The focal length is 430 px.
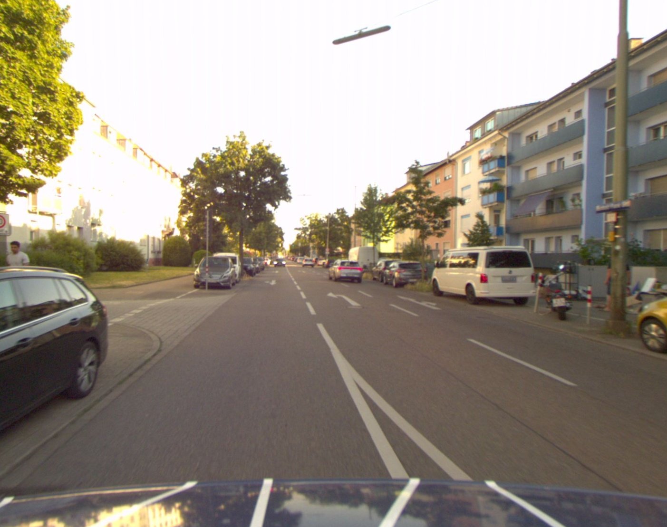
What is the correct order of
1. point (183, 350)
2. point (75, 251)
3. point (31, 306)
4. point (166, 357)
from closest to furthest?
point (31, 306) < point (166, 357) < point (183, 350) < point (75, 251)

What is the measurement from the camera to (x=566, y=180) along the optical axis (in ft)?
101

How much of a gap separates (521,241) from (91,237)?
111 ft

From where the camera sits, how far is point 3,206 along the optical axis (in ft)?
63.8

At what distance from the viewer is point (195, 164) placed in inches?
1033

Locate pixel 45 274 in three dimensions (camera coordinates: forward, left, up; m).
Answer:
(14.84, 10.93, -0.44)

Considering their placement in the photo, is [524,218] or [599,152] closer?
[599,152]

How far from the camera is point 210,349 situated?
7552 mm

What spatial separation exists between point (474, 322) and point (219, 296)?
32.0ft

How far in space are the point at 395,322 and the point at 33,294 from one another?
8864mm

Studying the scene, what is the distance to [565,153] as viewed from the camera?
108 ft

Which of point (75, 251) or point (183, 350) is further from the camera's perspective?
point (75, 251)

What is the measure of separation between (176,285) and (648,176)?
25.9 meters

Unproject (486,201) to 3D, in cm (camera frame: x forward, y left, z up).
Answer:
(4046, -1287, 542)

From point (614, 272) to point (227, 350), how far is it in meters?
8.31

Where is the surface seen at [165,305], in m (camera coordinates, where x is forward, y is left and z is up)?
(13.31, 5.50, -1.37)

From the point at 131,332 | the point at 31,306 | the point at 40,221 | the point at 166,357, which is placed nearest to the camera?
the point at 31,306

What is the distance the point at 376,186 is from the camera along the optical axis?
116 ft

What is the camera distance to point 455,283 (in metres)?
17.2

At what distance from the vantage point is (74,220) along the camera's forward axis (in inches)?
1044

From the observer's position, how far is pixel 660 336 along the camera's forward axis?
8.36 m

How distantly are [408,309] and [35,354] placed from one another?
12.3 m

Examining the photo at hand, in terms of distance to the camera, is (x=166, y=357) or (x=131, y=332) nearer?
(x=166, y=357)
